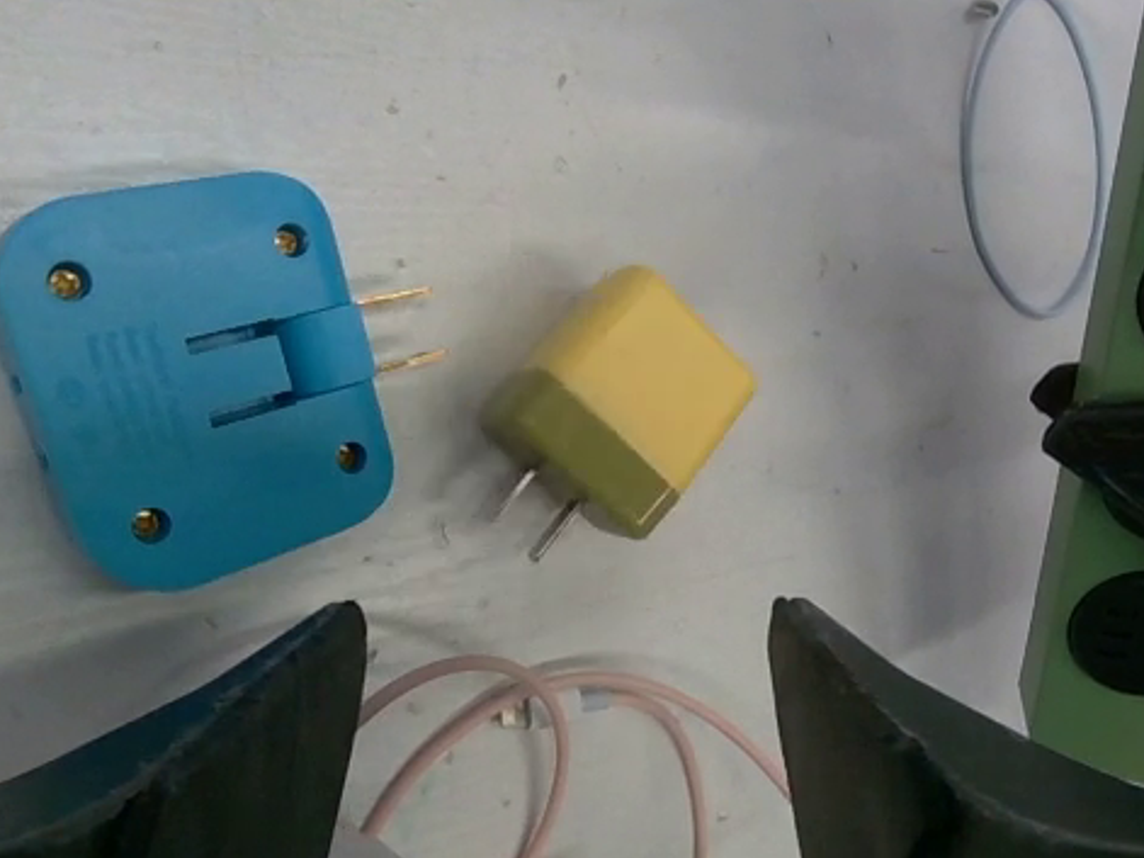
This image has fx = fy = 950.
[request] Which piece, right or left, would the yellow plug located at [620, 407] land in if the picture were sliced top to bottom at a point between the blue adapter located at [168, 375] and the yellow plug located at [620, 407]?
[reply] right
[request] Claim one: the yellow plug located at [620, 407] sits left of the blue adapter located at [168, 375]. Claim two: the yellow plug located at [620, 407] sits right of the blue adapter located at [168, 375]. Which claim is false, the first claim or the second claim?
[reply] the first claim
